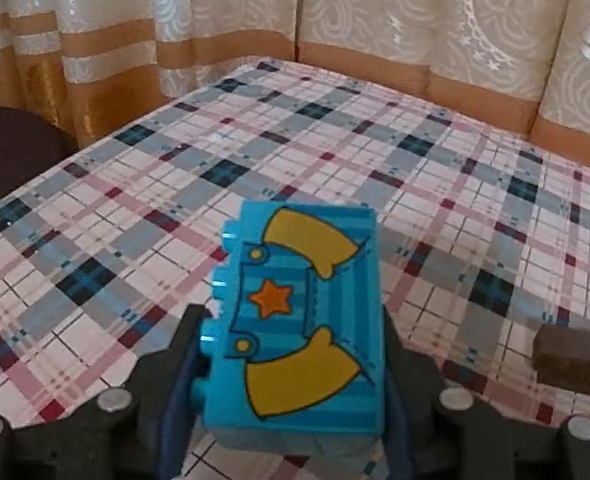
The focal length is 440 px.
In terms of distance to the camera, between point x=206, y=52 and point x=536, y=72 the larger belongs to point x=206, y=52.
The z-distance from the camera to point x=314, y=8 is 35.8 cm.
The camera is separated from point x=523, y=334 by 18.4 cm.
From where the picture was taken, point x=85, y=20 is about 42.5 cm away.
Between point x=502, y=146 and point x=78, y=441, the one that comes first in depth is point x=78, y=441.
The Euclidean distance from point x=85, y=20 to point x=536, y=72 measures 47.7 cm.
